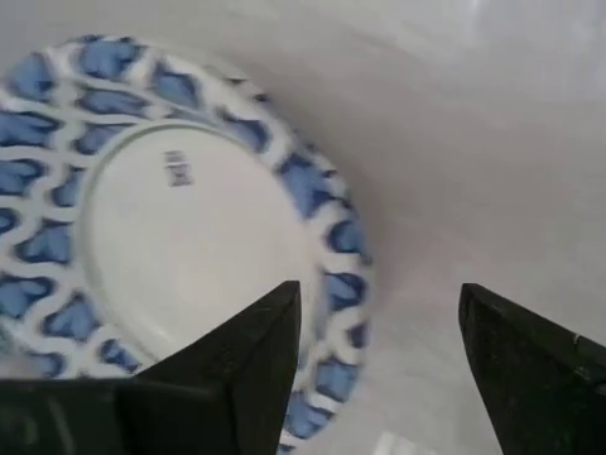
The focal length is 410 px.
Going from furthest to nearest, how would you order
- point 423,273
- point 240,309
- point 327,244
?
1. point 240,309
2. point 423,273
3. point 327,244

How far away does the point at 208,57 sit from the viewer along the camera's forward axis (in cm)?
19.5

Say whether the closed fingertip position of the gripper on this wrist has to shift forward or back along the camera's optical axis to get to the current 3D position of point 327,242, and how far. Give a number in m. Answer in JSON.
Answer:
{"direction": "forward", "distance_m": 0.032}

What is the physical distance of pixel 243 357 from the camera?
6.7cm

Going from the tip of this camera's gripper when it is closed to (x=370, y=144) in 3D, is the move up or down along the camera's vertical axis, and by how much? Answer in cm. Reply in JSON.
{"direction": "up", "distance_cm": 5.5}

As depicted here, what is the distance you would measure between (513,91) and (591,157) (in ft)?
0.13

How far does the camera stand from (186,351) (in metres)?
0.07

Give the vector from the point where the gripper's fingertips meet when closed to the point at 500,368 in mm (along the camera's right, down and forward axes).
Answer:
(20, 10, -28)

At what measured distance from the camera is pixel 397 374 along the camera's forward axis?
0.21 m

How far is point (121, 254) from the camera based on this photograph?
0.25 metres

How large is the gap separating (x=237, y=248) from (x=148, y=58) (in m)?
0.10

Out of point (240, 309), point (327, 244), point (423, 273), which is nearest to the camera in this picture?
point (327, 244)

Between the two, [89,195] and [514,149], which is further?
[89,195]

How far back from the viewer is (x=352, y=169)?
0.607ft

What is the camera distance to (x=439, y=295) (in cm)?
18.7

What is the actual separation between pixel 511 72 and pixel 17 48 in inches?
10.19

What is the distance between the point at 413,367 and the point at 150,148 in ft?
0.58

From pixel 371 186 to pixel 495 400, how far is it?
116 mm

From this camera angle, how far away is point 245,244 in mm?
220

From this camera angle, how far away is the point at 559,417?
61 mm

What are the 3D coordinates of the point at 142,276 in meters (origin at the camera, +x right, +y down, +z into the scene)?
(-0.093, 0.028, 0.247)

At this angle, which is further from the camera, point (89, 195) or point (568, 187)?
point (89, 195)

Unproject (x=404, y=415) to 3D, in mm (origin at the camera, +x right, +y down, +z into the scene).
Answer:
(55, 101, 215)

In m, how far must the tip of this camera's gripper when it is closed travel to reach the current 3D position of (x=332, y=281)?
0.04

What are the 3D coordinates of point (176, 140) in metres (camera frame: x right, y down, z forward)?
(-0.064, -0.044, 0.213)

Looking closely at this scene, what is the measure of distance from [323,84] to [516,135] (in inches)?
3.27
